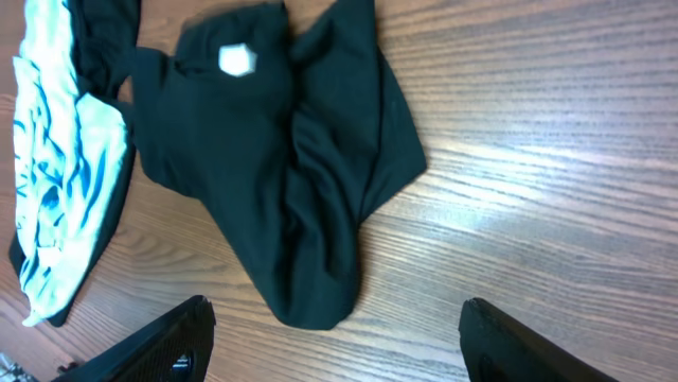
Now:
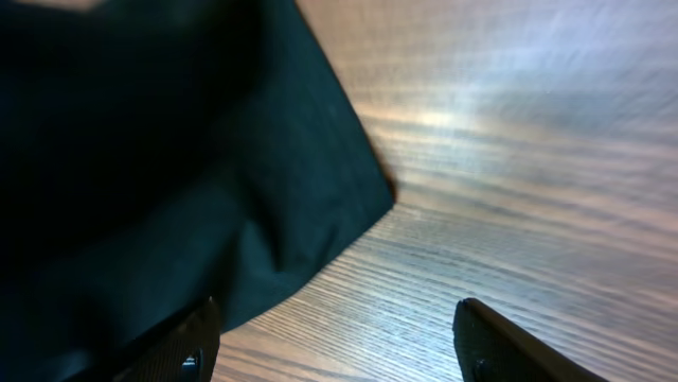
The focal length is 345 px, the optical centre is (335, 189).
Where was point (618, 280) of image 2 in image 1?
[523, 236]
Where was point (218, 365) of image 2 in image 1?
[255, 321]
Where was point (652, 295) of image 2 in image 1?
[540, 244]
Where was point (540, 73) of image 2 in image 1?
[481, 124]
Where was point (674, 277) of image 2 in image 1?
[549, 233]
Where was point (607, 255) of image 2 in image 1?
[517, 222]
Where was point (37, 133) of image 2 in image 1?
[165, 138]
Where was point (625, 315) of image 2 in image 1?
[527, 257]
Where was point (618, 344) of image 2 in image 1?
[524, 276]
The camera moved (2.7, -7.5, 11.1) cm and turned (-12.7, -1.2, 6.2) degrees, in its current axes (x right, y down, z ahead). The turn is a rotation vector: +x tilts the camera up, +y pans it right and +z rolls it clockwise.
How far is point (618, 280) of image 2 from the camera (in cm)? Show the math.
In image 1: (523, 236)
Lens distortion: small
Without the rotation = (523, 236) rotated by (12.7, 1.2, -6.2) degrees = (533, 138)
Disparity in y = 138 − 280 = -142 px
Pixels from centre = 138 − 189 = -51 px
Depth = (focal length × move down − pixels from centre × move ahead) ÷ disparity = (345 × (-7.5) − (-51) × 11.1) ÷ (-142) = (-2587.5 − (-566.1)) ÷ (-142) = -2021.4 ÷ (-142) = 14.2 cm
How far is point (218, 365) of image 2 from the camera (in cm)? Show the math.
In image 1: (255, 321)
Lens distortion: small
Without the rotation = (255, 321) rotated by (12.7, 1.2, -6.2) degrees = (277, 246)
Disparity in y = 246 − 365 = -119 px
Pixels from centre = 246 − 189 = 57 px
Depth = (focal length × move down − pixels from centre × move ahead) ÷ disparity = (345 × (-7.5) − 57 × 11.1) ÷ (-119) = (-2587.5 − 632.7) ÷ (-119) = -3220.2 ÷ (-119) = 27.1 cm
